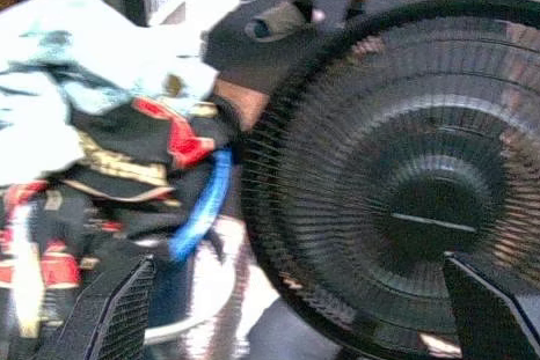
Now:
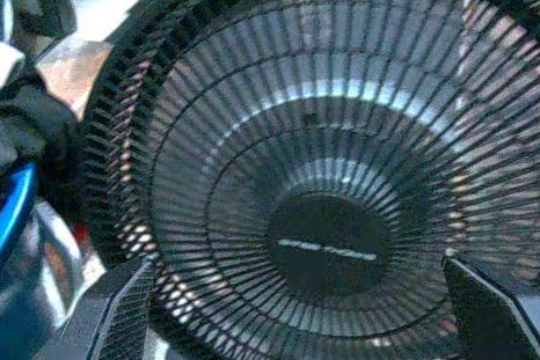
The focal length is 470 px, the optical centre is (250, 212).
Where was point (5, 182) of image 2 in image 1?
[213, 159]
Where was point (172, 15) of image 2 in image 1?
[339, 48]
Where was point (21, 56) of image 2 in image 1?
[215, 72]
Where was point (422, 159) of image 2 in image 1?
[513, 155]
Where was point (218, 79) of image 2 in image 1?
[363, 93]
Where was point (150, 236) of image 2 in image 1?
[286, 212]
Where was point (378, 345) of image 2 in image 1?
hidden
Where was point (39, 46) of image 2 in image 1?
hidden
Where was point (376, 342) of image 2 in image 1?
hidden
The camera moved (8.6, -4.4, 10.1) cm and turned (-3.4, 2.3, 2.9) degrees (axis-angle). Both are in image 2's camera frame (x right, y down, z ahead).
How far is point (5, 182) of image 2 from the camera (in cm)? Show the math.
Match in image 1: (213, 159)
Lens distortion: small
Without the rotation = (213, 159) rotated by (3.4, -2.3, -2.9) degrees = (190, 133)
Shift in x = 190 - 5 = 185 px
Pixels from centre = 190 - 250 = -60 px
Depth = (focal length * move right - pixels from centre * move ahead) / shift = (470 * 8.6 - (-60) * 10.1) / 185 = (4042 - (-606)) / 185 = 4648 / 185 = 25.1 cm
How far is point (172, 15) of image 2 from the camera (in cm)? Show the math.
Match in image 1: (339, 48)
Lens distortion: small
Without the rotation = (339, 48) rotated by (3.4, -2.3, -2.9) degrees = (312, 13)
Shift in x = 312 - 172 = 140 px
Pixels from centre = 312 - 250 = 62 px
Depth = (focal length * move right - pixels from centre * move ahead) / shift = (470 * 8.6 - 62 * 10.1) / 140 = (4042 - 626.2) / 140 = 3415.8 / 140 = 24.4 cm
